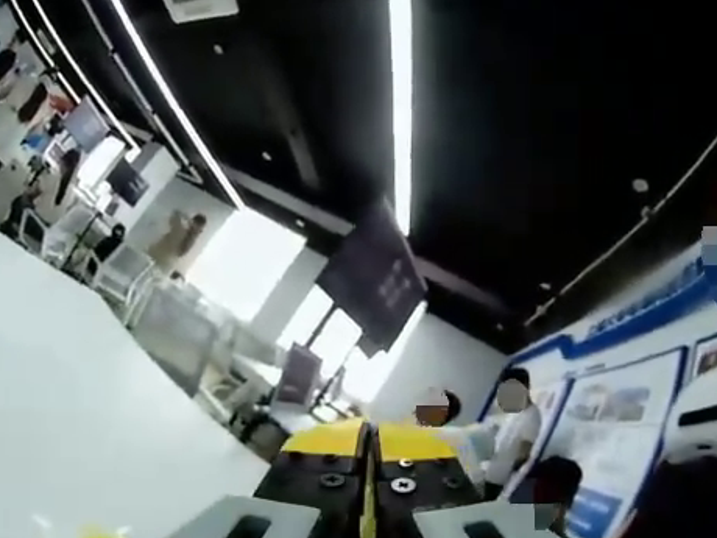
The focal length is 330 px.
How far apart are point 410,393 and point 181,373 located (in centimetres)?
378.0

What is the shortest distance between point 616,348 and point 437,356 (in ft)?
10.465

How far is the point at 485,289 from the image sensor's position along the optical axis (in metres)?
4.043

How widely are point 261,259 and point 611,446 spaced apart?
5400 millimetres

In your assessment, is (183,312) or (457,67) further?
(457,67)

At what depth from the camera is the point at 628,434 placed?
1121mm

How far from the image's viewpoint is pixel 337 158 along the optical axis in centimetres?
326.8

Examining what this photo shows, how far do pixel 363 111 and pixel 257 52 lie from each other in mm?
1079

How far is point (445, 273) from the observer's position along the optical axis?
4214 mm

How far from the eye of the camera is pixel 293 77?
2423 millimetres

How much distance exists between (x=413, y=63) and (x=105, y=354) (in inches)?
74.34

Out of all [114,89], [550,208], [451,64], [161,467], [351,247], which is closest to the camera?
[161,467]

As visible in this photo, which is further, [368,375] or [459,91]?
[368,375]

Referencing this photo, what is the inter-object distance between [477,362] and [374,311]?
4203mm

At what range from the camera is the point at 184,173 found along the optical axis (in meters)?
5.891

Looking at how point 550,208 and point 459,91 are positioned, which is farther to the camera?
point 550,208

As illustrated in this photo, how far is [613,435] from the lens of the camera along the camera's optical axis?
125.0 centimetres

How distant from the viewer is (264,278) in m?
5.408

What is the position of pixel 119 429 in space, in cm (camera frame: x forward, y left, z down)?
(43.0, 43.8, 29.1)

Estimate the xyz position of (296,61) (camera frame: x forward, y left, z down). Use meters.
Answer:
(2.233, 0.506, -1.650)

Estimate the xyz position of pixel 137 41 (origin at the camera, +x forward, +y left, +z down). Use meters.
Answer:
(2.468, 2.577, -2.597)

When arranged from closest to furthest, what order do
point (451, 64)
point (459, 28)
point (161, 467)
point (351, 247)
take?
point (161, 467) < point (351, 247) < point (459, 28) < point (451, 64)

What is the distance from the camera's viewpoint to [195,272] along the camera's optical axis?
533.0cm
